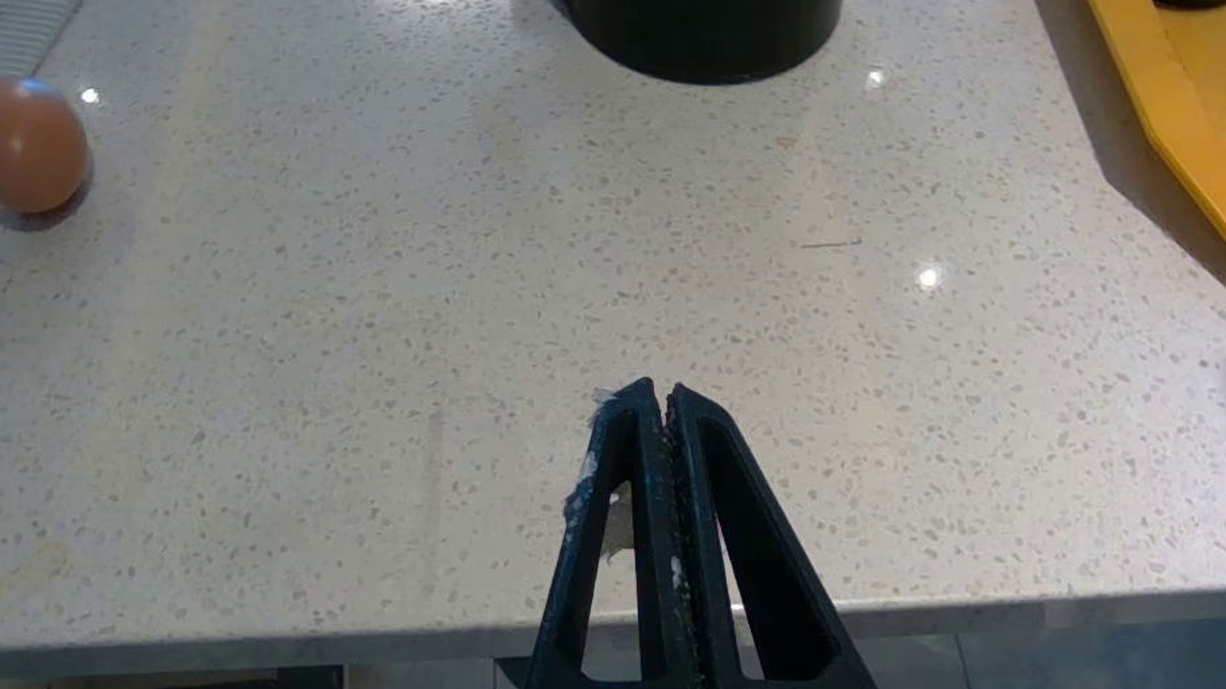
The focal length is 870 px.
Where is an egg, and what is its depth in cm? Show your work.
Location: (20, 128)
Endpoints: (22, 78), (22, 211)
Apparent span = 211 - 78 = 133 px
Physical span ≈ 5.2 cm
Distance from the camera = focal length × physical span / apparent span = 870 × 5.2 / 133 = 34.0 cm
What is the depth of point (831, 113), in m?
0.389
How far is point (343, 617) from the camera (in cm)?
28.1
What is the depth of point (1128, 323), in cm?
33.8
